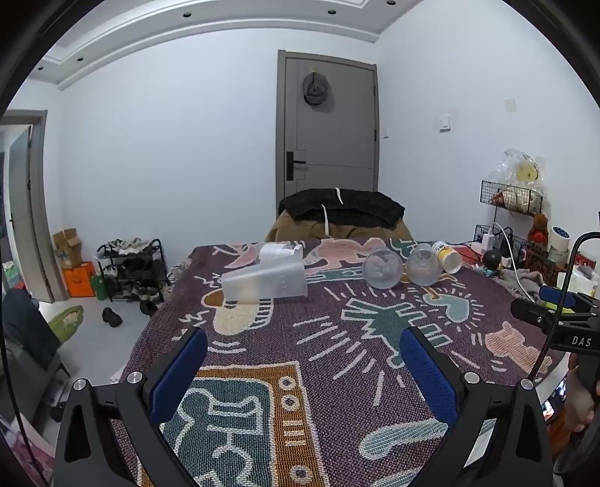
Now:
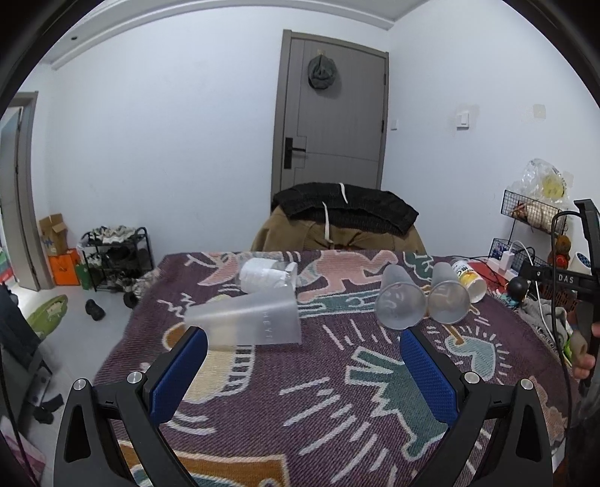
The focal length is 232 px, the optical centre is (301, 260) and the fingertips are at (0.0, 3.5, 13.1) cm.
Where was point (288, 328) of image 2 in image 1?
[298, 286]
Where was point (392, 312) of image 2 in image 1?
[378, 278]
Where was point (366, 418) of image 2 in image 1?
[358, 339]
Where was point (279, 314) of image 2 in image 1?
[291, 275]
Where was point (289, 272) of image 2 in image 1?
[296, 250]
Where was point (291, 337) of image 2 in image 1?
[300, 292]
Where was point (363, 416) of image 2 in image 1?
[355, 338]
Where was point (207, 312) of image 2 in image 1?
[237, 275]
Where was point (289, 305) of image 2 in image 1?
[299, 267]
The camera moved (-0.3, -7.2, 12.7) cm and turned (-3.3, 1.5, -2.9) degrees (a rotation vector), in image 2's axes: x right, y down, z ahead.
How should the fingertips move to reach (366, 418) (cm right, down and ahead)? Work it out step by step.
In image 1: (358, 339)
Lens distortion: too large to triangulate
Estimated depth ≈ 20.7 cm
Right of the camera ≈ 7.2 cm
Down from the camera ≈ 17.7 cm
Offset = (right, down, depth) - fingertips = (7.2, 17.7, 20.7) - (0.0, 3.5, 13.1) = (7.2, 14.2, 7.6) cm
Would closing now pinch that exact spot? no
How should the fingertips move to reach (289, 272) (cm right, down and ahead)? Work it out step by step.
In image 1: (296, 250)
Lens distortion: small
With the camera's turn undone = (296, 250) rotated by (3.3, -1.5, 2.9) degrees = (291, 236)
Disparity in y = 236 - 272 = -36 px
Pixels from centre = 236 - 260 = -24 px
Depth = (focal length · move down - pixels from centre · move ahead) / disparity = (232 · (-7.2) - (-24) · 12.7) / (-36) = (-1670.4 - (-304.8)) / (-36) = -1365.6 / (-36) = 37.9 cm
Right of the camera ≈ -2.1 cm
Down from the camera ≈ 2.0 cm
Offset = (right, down, depth) - fingertips = (-2.1, 2.0, 37.9) - (0.0, 3.5, 13.1) = (-2.1, -1.5, 24.8) cm
Would closing now pinch that exact spot? no
